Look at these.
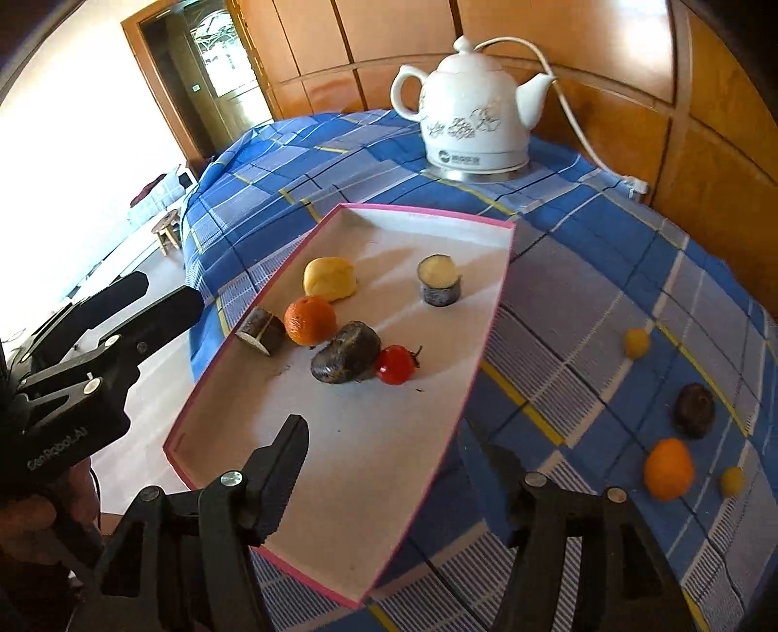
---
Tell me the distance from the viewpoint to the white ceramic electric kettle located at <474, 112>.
around 25.4 cm
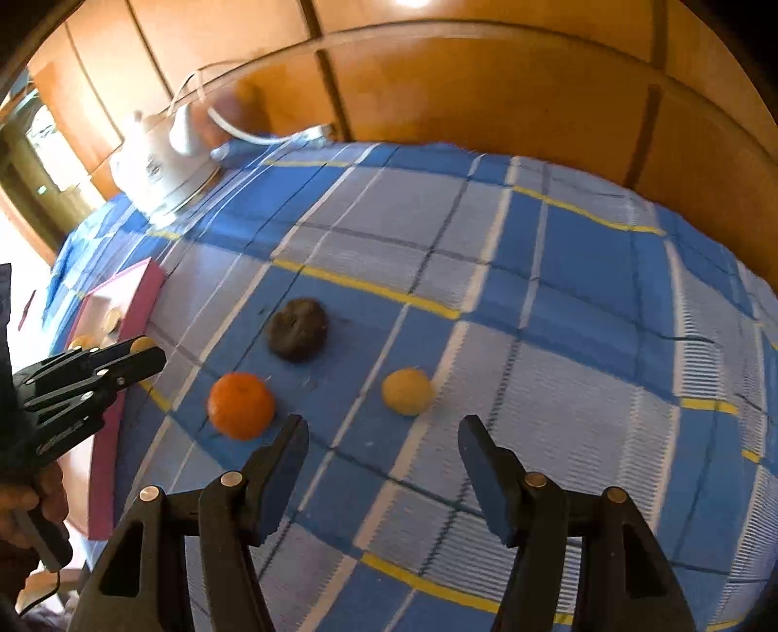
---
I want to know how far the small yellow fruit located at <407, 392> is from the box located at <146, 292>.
around 28.6 cm
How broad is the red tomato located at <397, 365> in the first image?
around 2.7 cm
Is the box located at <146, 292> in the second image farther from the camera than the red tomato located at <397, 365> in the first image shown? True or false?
true
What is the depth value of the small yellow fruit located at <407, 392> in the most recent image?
around 15.4 cm
